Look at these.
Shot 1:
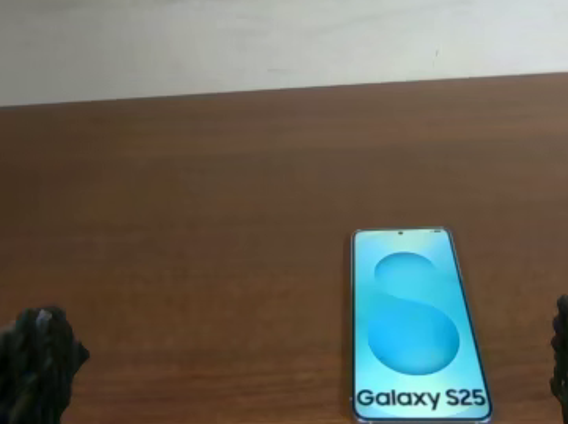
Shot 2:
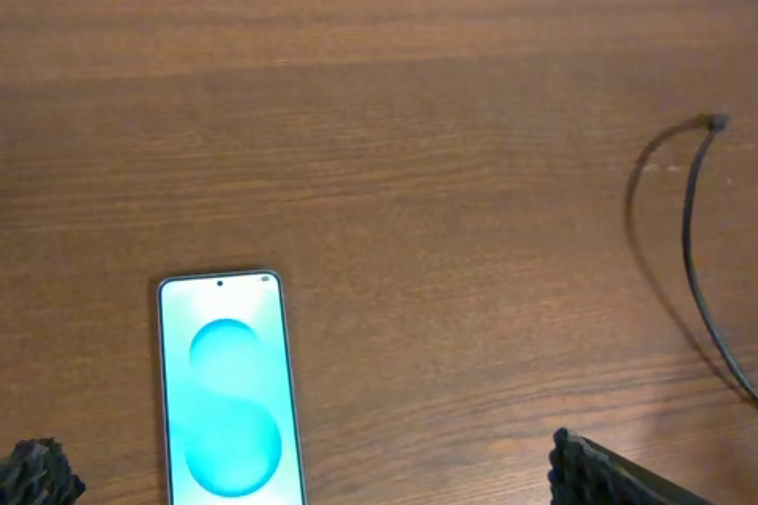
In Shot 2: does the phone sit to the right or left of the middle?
Left
